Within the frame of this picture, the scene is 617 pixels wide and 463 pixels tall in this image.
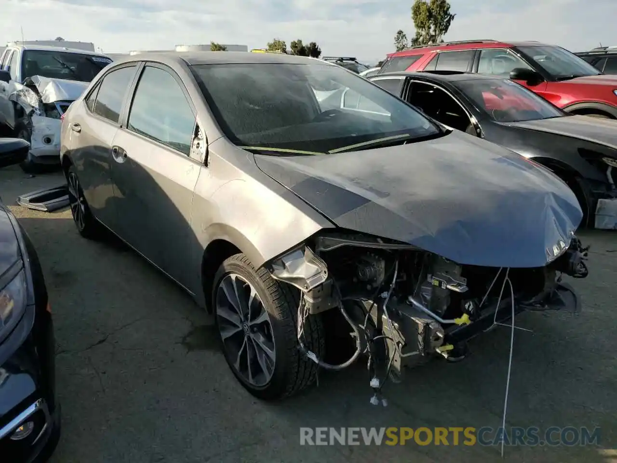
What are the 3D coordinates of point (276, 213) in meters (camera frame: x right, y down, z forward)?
(-0.14, -0.08, 2.22)

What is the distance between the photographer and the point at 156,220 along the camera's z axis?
3.13 meters

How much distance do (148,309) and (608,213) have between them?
12.9 feet

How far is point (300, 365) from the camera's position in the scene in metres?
2.37

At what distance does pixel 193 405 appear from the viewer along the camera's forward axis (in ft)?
8.46

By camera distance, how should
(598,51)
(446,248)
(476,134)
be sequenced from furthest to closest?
(598,51)
(476,134)
(446,248)

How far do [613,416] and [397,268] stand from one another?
1399 millimetres

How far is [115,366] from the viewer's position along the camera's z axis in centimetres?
289

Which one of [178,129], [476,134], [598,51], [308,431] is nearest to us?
[308,431]

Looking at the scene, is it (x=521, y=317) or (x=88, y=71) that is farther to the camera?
(x=88, y=71)

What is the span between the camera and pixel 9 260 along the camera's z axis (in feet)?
6.73

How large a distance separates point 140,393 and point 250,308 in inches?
31.2

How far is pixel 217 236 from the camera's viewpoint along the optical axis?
2.55 m

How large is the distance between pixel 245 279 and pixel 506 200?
1.30 m

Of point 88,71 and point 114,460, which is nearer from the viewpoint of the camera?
point 114,460

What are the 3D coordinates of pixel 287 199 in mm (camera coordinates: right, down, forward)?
(-96, -143, 2213)

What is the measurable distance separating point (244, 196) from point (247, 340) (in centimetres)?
77

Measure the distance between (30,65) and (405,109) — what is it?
7.60m

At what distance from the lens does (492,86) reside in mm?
5660

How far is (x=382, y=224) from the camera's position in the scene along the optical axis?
2080mm

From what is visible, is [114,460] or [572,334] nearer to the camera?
[114,460]

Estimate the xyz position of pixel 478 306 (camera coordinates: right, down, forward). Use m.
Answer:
(0.80, 0.35, 2.33)

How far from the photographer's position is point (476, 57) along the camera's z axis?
781cm
